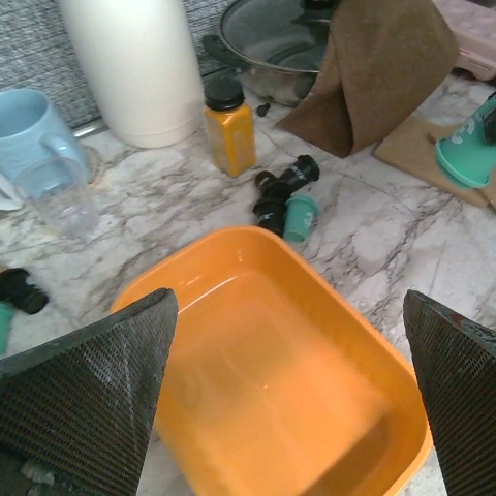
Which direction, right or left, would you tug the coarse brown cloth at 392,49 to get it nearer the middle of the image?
Left
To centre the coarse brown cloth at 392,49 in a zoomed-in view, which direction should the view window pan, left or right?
Right
